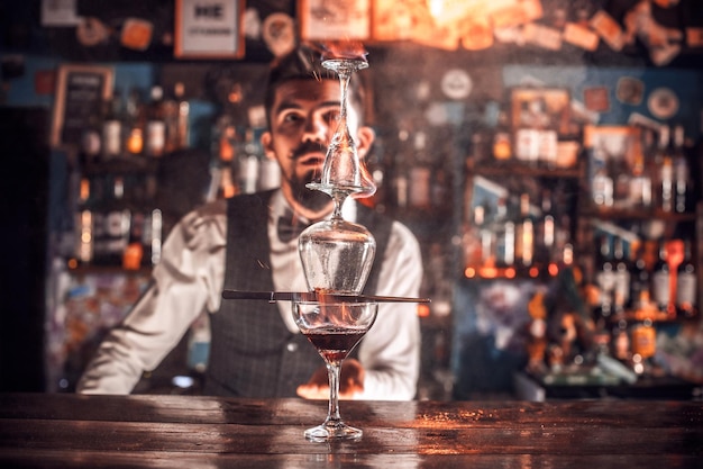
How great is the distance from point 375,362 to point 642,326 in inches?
65.5

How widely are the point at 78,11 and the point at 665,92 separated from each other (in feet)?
9.84

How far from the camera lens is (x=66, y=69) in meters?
4.05

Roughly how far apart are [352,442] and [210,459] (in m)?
0.24

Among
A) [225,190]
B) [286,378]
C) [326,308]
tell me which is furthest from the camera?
[225,190]

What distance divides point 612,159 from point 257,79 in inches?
73.4

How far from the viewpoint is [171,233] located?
11.3 ft

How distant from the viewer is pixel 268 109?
343cm

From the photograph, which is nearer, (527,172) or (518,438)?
(518,438)

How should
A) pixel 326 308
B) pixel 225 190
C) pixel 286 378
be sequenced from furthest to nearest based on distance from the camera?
pixel 225 190 > pixel 286 378 > pixel 326 308

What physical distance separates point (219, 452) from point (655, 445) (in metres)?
0.69

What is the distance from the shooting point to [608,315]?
162 inches

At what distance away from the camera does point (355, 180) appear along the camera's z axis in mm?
1422

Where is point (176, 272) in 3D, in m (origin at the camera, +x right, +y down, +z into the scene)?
(-0.71, 0.15, 3.33)

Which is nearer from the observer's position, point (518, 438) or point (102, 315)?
point (518, 438)

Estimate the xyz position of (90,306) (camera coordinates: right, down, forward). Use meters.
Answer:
(-1.28, 0.35, 4.04)

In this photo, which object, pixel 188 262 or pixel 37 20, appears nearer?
pixel 188 262

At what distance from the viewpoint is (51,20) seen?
400 cm

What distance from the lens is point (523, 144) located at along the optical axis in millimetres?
4062

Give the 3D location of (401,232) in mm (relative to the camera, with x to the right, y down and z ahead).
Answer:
(205, -9, 3389)

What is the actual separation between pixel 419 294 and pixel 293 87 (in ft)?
3.58

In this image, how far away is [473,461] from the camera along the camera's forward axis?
3.92 ft

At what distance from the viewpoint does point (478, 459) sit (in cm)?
121
